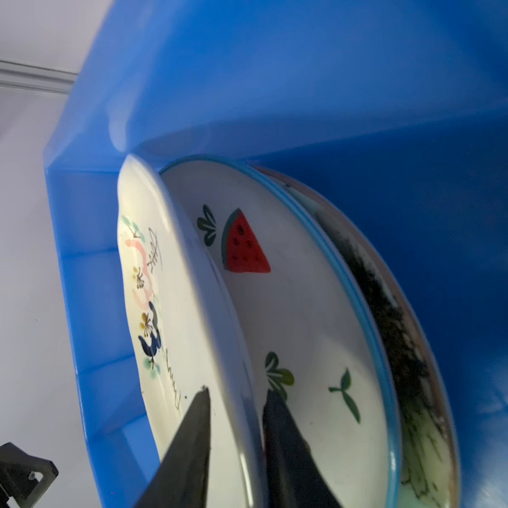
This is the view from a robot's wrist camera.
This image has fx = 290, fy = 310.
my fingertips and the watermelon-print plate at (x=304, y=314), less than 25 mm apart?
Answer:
no
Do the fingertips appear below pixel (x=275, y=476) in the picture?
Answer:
no
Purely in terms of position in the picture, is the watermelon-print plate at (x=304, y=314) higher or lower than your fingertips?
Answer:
higher
